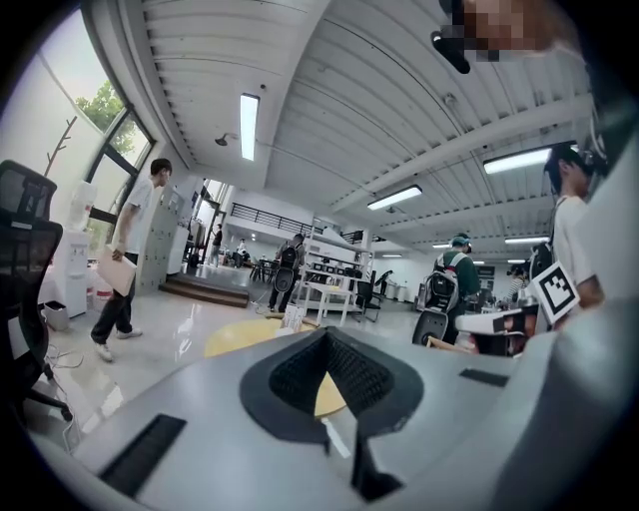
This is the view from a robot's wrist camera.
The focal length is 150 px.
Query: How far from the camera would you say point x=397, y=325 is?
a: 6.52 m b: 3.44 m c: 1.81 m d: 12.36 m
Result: b
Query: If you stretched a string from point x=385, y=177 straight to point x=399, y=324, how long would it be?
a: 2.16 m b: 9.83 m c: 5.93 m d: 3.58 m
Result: d
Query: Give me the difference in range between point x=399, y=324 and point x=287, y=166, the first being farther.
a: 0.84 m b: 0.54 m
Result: a
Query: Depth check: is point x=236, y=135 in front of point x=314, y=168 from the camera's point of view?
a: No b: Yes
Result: b
